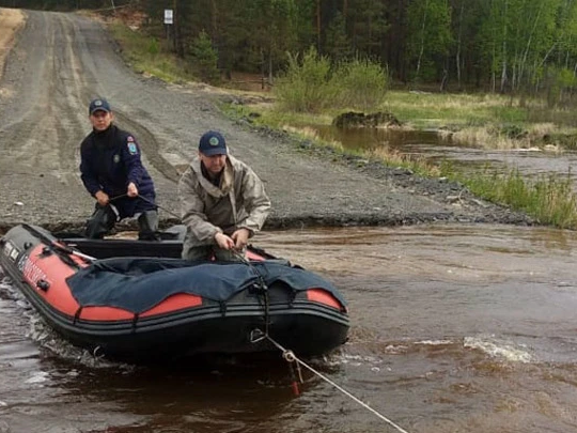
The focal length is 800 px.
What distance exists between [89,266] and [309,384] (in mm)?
1891

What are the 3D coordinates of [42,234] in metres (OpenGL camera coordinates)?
(-2.37, -0.17, -7.75)

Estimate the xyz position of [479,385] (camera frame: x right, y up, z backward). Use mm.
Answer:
(1366, -1209, -5675)

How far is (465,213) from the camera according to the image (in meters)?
12.5

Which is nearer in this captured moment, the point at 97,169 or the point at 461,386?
the point at 461,386

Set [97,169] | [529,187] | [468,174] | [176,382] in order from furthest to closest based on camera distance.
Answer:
1. [468,174]
2. [529,187]
3. [97,169]
4. [176,382]

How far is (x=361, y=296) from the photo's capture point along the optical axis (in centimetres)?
781

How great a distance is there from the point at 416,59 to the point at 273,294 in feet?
186

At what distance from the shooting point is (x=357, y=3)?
52447 mm

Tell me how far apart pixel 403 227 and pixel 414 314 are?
4258 millimetres

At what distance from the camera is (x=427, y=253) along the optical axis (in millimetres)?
9725

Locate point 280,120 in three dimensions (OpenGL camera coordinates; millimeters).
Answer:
(-271, 3282, -27256)

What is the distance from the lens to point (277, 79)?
3294cm

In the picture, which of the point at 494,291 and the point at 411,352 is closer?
the point at 411,352

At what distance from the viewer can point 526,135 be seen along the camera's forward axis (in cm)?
2932

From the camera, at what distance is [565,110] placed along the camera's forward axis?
122ft

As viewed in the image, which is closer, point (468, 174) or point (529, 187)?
point (529, 187)

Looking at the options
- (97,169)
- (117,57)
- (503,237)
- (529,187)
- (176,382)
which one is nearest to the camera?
(176,382)

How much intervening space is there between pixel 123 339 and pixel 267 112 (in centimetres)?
2515

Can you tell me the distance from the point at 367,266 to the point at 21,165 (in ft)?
24.7

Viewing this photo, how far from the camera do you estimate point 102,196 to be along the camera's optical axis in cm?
757

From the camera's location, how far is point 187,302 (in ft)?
17.2

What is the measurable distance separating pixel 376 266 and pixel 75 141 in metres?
9.94
